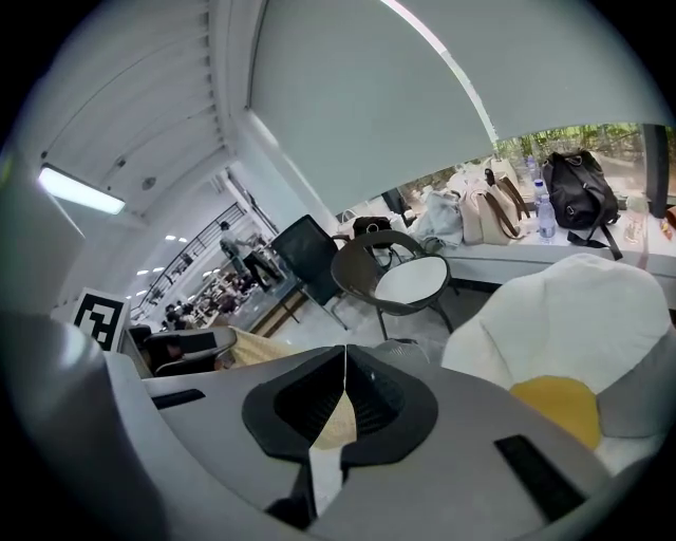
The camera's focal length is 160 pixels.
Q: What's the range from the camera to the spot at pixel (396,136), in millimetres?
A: 717 millimetres
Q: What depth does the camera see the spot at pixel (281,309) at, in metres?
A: 2.44 metres
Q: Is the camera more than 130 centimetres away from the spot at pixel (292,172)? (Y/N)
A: Y
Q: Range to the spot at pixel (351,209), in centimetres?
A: 168 centimetres
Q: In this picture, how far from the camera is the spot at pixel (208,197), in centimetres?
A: 379 centimetres
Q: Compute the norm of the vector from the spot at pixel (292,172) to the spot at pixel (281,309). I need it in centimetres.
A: 197 centimetres
